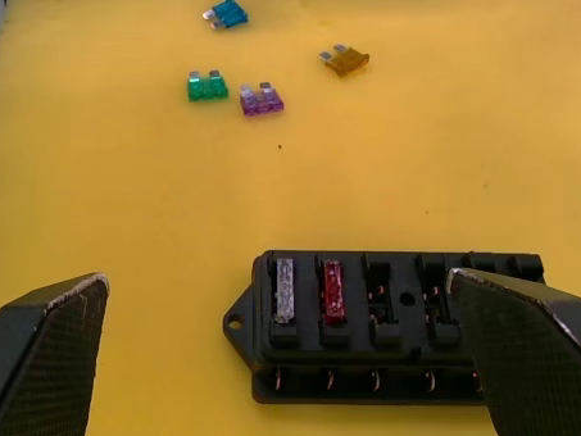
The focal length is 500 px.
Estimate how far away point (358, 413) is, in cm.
17.9
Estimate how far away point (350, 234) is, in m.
0.221
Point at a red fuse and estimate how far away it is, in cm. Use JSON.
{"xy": [332, 271], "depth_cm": 17.4}
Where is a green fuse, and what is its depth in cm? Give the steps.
Location: (202, 89)
Edges: (187, 85), (225, 85)
Span in the image = 225 - 187 = 38 px
Real span ~ 1.9 cm
Distance = focal length * real span / span in the image = 500 * 1.9 / 38 = 25.0 cm
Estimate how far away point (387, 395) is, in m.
0.172
